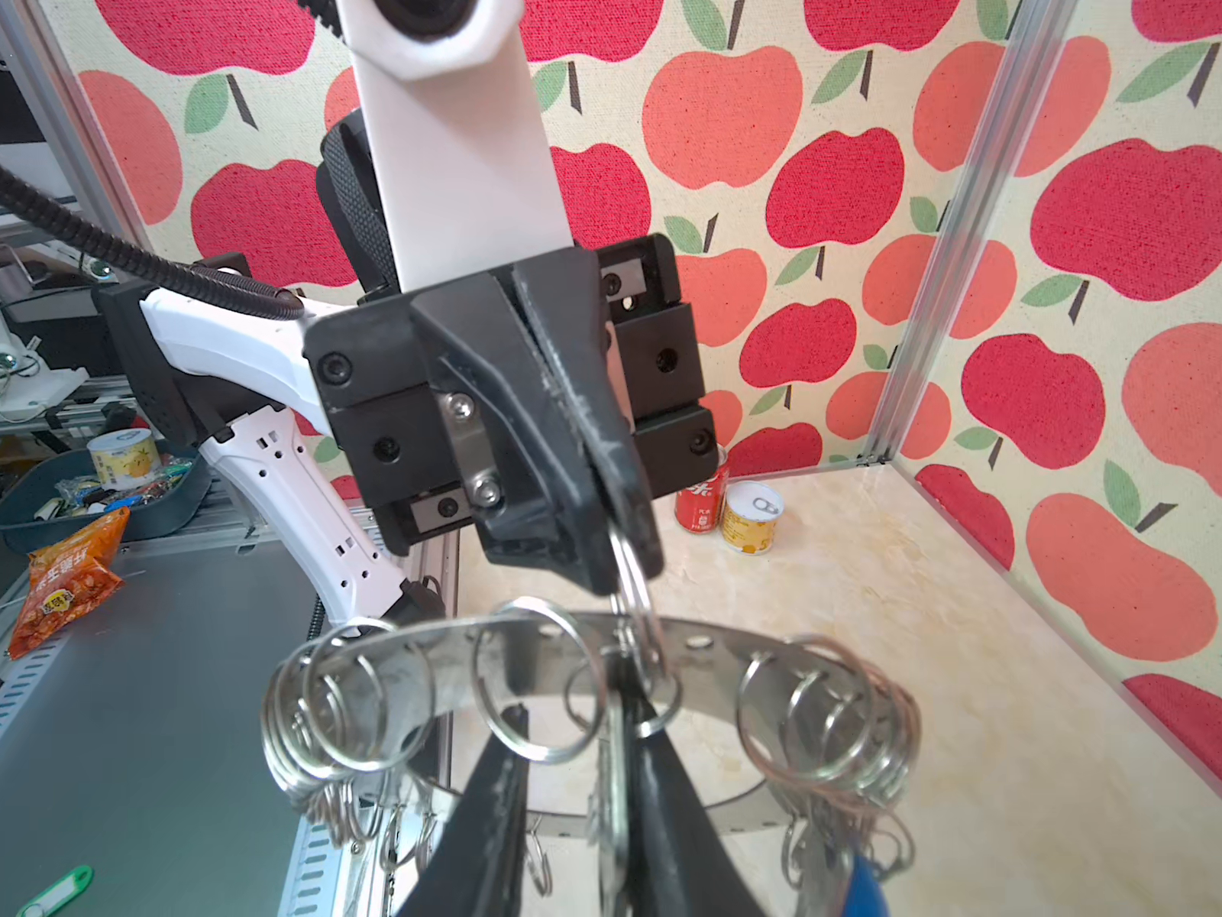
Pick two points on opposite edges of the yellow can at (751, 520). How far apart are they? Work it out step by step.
Physical size ≈ 9.4 cm
Edges: (748, 553), (756, 481)
Size in pixels = √((756 - 748)² + (553 - 481)²) = 72 px
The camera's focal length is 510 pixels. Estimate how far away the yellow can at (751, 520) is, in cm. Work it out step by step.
Depth = focal length · physical size / size in pixels = 510 · 9.4 / 72 = 66.6 cm
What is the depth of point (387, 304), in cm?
12.0
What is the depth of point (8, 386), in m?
0.968
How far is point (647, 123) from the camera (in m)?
0.580
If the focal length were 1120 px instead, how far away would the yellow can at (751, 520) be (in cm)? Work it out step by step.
Depth = focal length · physical size / size in pixels = 1120 · 9.4 / 72 = 146.2 cm
